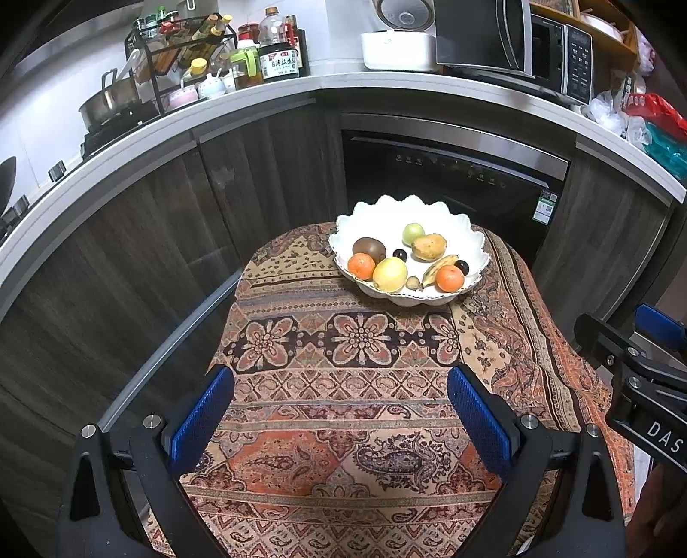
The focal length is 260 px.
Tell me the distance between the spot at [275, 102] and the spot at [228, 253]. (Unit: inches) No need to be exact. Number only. 14
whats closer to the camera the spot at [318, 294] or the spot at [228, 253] spot at [318, 294]
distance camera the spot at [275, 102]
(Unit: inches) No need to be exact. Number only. 19
